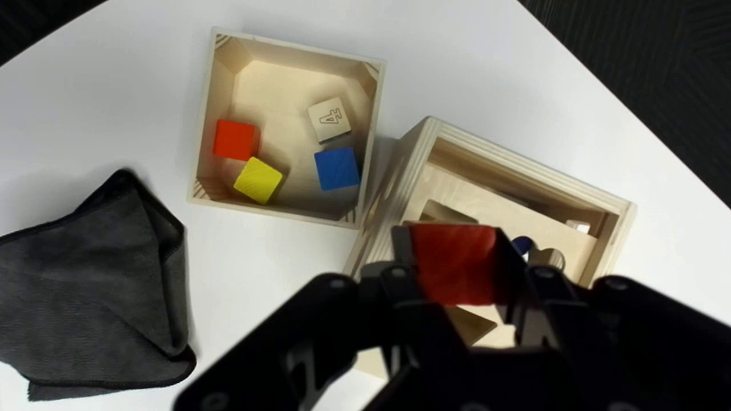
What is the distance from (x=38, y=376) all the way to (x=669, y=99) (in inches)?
61.22

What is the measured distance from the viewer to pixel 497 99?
0.390 metres

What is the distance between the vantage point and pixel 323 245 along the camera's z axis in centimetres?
38.8

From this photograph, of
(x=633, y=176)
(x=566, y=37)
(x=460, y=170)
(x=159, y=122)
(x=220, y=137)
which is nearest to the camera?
(x=460, y=170)

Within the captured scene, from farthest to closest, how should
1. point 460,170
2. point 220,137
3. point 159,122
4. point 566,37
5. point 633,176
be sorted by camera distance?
point 566,37, point 633,176, point 159,122, point 220,137, point 460,170

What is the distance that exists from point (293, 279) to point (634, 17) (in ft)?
4.468

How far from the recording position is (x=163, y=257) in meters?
0.360

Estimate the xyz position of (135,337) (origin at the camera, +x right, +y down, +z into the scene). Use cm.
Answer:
(-18.6, 10.4, 33.6)

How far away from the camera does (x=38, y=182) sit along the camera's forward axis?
0.367m

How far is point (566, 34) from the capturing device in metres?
1.232

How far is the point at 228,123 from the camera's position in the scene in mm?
344

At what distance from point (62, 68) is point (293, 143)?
0.207 m

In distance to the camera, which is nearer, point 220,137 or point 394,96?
point 220,137

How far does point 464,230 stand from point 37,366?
36.8cm

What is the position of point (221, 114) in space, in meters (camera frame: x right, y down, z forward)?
(-0.124, -0.078, 0.353)

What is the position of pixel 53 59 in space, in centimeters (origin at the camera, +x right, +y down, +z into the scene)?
(-27.1, -12.8, 36.2)

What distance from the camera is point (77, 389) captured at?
33.8 cm

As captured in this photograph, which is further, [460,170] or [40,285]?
[40,285]

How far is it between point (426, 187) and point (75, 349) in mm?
310

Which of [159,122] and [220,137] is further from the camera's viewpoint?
[159,122]

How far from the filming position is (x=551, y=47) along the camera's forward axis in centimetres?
39.0

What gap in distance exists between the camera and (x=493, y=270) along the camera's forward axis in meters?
0.148

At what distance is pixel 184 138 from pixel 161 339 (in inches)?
6.76
